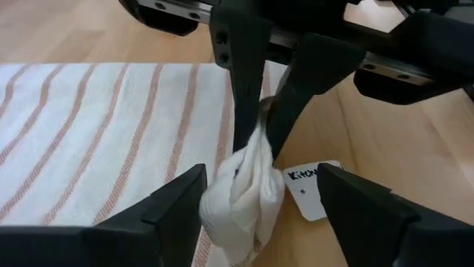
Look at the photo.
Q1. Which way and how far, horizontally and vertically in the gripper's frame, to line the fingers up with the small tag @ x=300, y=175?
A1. It's 3.2 centimeters right and 2.6 centimeters down in the gripper's frame.

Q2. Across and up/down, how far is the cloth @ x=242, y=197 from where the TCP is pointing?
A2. Correction is 0.9 centimeters left and 0.4 centimeters down.

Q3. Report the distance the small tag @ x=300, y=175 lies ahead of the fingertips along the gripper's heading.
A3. 4.8 centimeters from the fingertips.

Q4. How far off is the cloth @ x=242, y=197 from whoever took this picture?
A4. It's 10.1 centimeters away.

